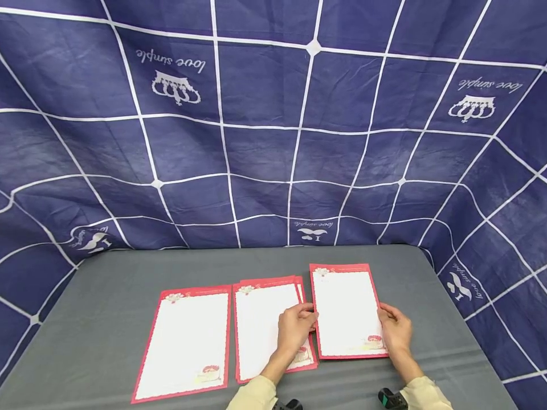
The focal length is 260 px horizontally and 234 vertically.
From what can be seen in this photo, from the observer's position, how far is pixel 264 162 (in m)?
0.593

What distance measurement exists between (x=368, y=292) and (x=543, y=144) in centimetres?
51.0

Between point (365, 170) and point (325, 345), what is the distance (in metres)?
0.441

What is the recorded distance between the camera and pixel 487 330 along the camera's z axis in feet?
1.821

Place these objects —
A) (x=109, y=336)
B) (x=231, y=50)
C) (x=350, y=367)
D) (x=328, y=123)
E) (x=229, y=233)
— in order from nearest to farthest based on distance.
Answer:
(x=231, y=50) < (x=328, y=123) < (x=350, y=367) < (x=109, y=336) < (x=229, y=233)

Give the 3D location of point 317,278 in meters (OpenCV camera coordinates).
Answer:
(0.115, 0.212, 0.673)

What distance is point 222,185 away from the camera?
681 millimetres

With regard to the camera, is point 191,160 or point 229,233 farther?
point 229,233

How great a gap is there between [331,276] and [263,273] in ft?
0.648

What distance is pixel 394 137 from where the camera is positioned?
573 millimetres

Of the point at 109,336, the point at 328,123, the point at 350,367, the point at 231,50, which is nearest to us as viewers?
the point at 231,50

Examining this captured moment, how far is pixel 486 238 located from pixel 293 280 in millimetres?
499

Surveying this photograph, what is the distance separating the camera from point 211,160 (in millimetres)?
625

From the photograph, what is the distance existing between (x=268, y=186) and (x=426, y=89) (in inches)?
16.56

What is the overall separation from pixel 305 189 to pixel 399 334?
0.415 m

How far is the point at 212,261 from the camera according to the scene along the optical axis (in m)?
0.798

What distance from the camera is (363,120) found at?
0.518 metres

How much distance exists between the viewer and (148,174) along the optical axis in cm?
58.8

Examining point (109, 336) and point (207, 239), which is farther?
point (207, 239)

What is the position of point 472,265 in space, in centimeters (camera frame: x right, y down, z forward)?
(49.8, 17.0, 59.1)

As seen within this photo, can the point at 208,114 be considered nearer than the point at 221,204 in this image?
Yes

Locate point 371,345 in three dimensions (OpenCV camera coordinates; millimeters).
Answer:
(218, 349, 558)

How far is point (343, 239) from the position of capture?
0.821 m
